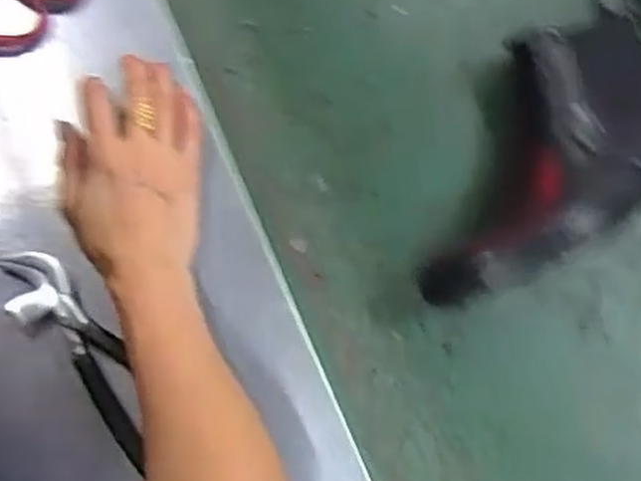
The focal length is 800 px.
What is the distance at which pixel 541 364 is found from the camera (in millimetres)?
574

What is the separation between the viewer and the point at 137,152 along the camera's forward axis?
0.489 m

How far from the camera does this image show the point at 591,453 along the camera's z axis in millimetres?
567

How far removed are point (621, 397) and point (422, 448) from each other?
0.470ft

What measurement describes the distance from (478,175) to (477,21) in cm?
12.5

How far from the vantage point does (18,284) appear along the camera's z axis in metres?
0.498

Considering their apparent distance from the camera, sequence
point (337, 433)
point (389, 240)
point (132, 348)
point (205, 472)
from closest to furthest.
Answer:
point (205, 472) < point (132, 348) < point (337, 433) < point (389, 240)

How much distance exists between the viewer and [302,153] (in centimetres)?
57.5

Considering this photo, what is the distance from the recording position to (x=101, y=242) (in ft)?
1.591

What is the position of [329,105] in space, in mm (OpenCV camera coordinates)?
(7, -101, 592)

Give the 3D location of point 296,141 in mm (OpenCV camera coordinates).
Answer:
(-18, -72, 576)

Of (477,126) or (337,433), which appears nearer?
(337,433)

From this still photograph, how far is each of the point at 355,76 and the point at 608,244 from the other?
0.213m

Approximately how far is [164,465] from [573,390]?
12.11 inches

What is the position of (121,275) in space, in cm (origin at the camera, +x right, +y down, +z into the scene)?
(-12.0, 2.1, 47.5)

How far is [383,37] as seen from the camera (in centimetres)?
61.1

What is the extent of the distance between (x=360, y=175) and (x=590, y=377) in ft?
0.678

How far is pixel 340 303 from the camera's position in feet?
1.812

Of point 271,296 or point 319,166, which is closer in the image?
point 271,296

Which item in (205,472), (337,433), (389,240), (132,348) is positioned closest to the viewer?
(205,472)

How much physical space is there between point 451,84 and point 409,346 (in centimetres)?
19.9

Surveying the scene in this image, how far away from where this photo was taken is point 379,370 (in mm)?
551

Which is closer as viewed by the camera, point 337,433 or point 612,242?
point 337,433
